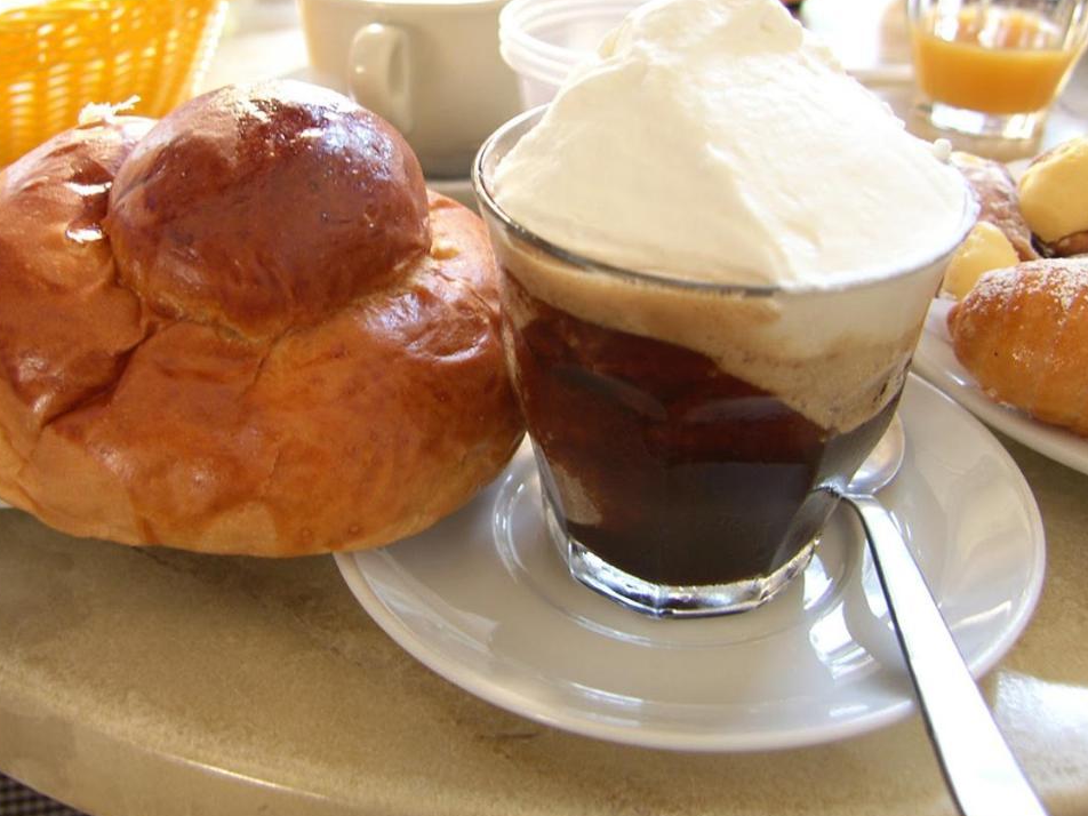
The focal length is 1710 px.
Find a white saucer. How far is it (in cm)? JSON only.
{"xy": [716, 664], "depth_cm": 33.5}
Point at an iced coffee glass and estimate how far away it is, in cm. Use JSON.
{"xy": [697, 406], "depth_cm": 32.8}
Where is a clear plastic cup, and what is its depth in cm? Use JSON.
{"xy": [566, 28], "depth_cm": 54.0}
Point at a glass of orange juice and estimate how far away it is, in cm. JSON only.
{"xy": [1002, 2], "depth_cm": 59.7}
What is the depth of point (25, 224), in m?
0.364
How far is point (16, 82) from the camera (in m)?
0.504
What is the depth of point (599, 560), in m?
0.358
